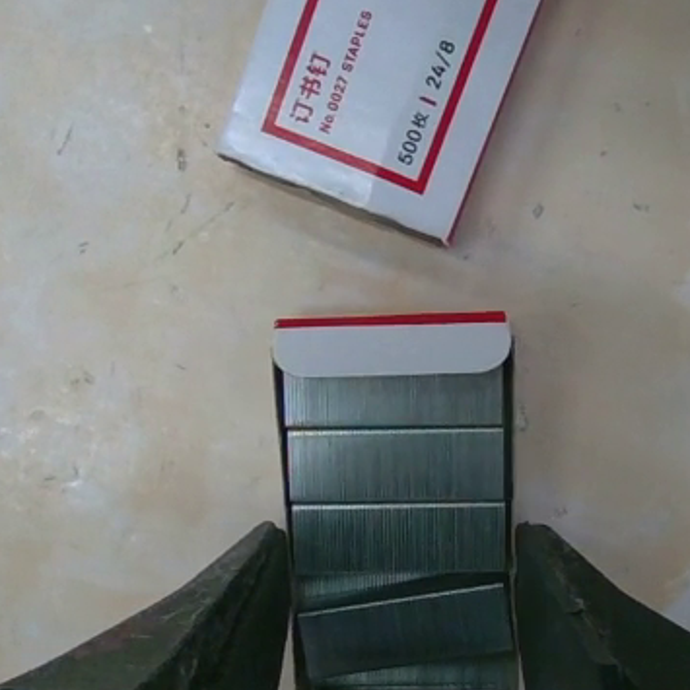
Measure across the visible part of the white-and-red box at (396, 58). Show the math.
Physical span ≈ 3.9 cm
Edges: (265, 8), (503, 99)
Apparent span = √((503 - 265)² + (99 - 8)²) = 255 px
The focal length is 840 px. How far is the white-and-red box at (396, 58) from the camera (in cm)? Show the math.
Depth = focal length × physical span / apparent span = 840 × 3.9 / 255 = 12.8 cm
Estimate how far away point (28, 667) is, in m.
0.15
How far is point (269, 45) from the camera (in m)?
0.13
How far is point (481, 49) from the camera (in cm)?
12.8
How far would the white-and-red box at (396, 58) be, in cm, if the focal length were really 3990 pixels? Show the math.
Depth = focal length × physical span / apparent span = 3990 × 3.9 / 255 = 61.0 cm
